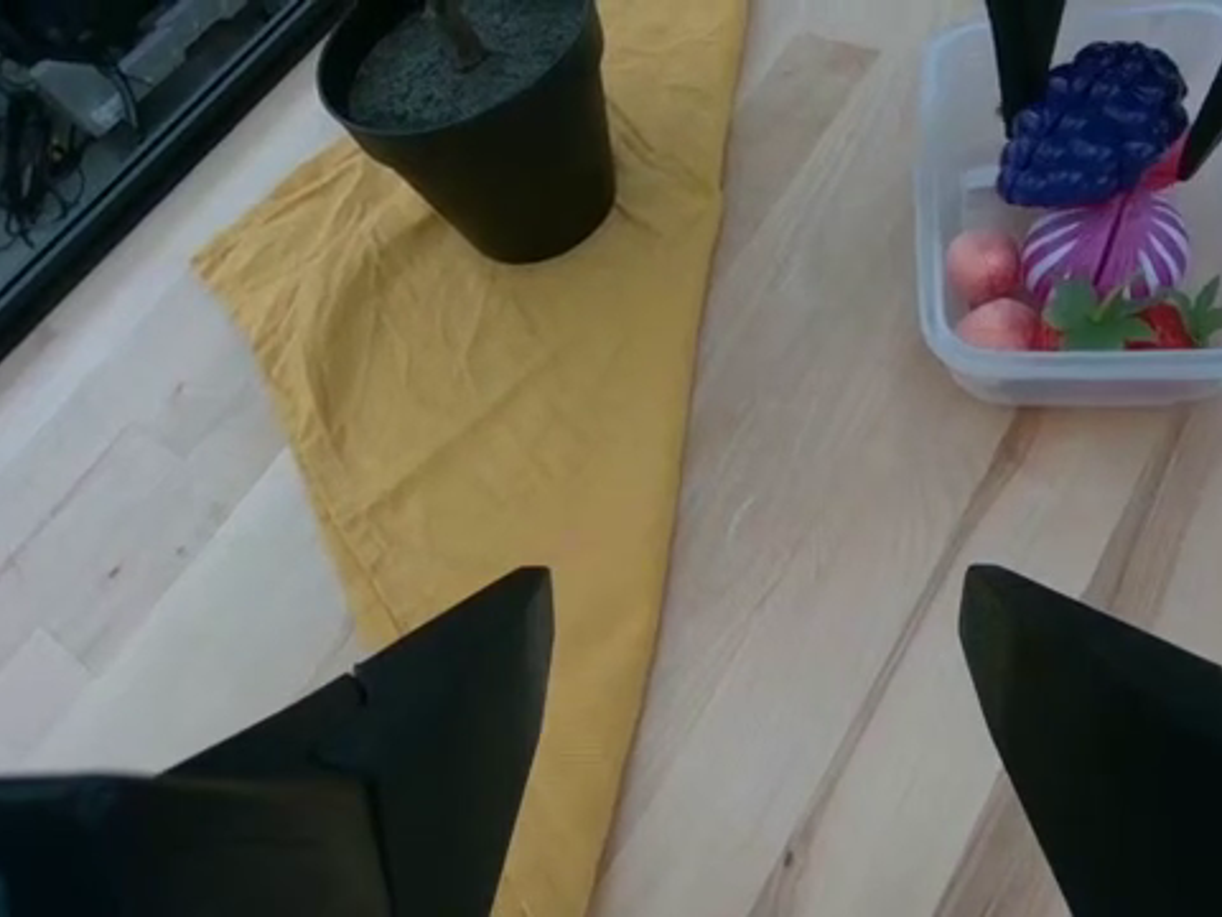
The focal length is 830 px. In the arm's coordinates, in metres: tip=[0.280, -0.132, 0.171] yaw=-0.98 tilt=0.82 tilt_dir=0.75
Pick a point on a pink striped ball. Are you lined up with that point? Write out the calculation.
Pink striped ball: at (1116, 243)
Going straight down, the gripper lands at: (817, 765)
Offset right in the image ≈ 0.118 m
Offset up in the image ≈ 0.165 m
Image right, in the arm's axes = (cos(yaw), sin(yaw)) = (cos(-0.98), sin(-0.98)) = (0.557, -0.830)
Image up, in the arm's axes = (-sin(yaw), cos(yaw)) = (0.830, 0.557)
Move = offset right × image right + offset up × image up = 0.118 × (0.557, -0.830) + 0.165 × (0.830, 0.557) = (0.203, -0.006) m
Goal = tip + move = (0.280, -0.132) + (0.203, -0.006) = (0.483, -0.138) m
Length of the move = √(0.203² + (-0.006)²) = 0.203 m
Lined up (within 0.02 m)? 0.203 ≥ 0.02, so no
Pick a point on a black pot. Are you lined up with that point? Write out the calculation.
Black pot: at (510, 166)
Going straight down, the gripper lands at: (817, 765)
Offset right in the image ≈ -0.103 m
Offset up in the image ≈ 0.225 m
Image right, in the arm's axes = (cos(yaw), sin(yaw)) = (cos(-0.98), sin(-0.98)) = (0.557, -0.830)
Image up, in the arm's axes = (-sin(yaw), cos(yaw)) = (0.830, 0.557)
Move = offset right × image right + offset up × image up = -0.103 × (0.557, -0.830) + 0.225 × (0.830, 0.557) = (0.129, 0.211) m
Goal = tip + move = (0.280, -0.132) + (0.129, 0.211) = (0.409, 0.079) m
Length of the move = √(0.129² + 0.211²) = 0.247 m
Lined up (within 0.02 m)? 0.247 ≥ 0.02, so no
